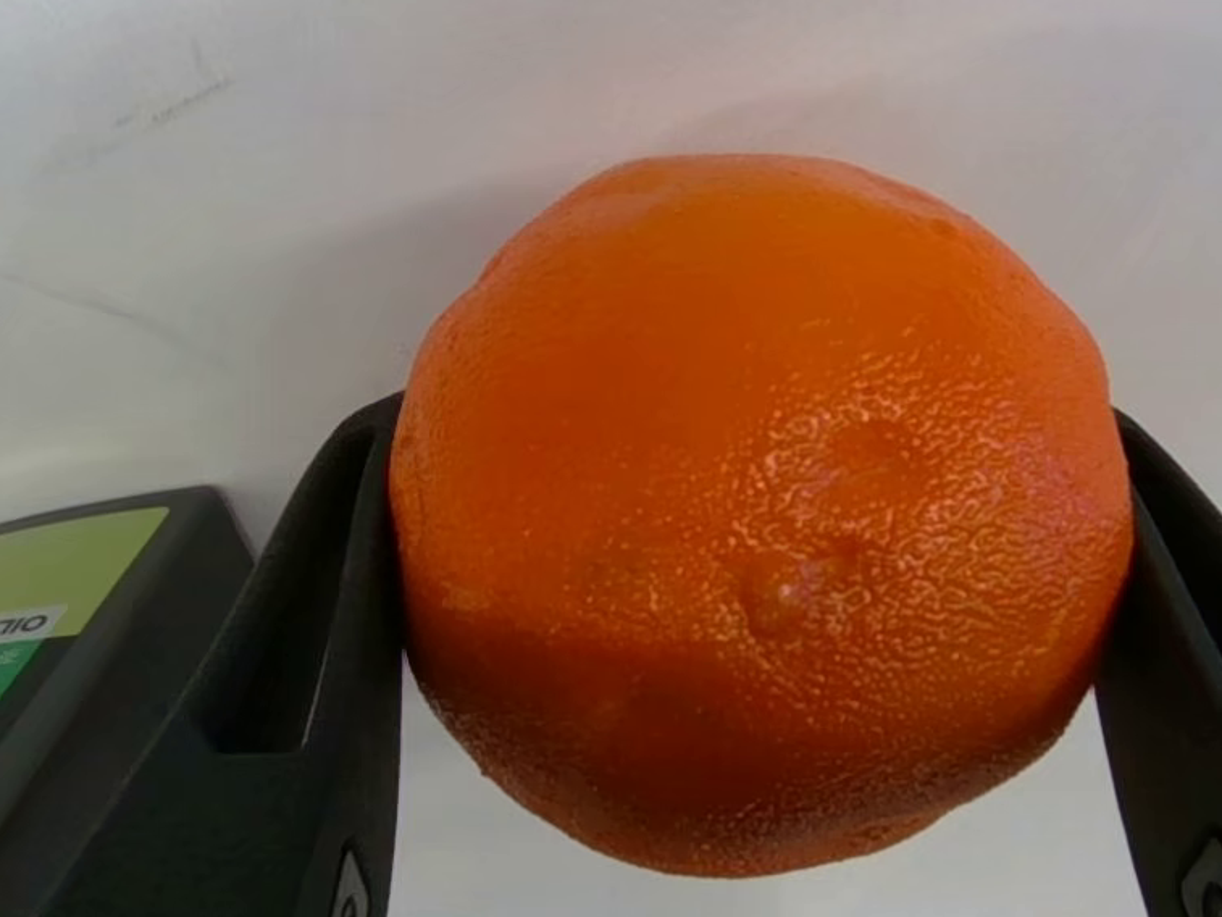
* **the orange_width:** 6.4 centimetres
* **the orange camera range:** 7.9 centimetres
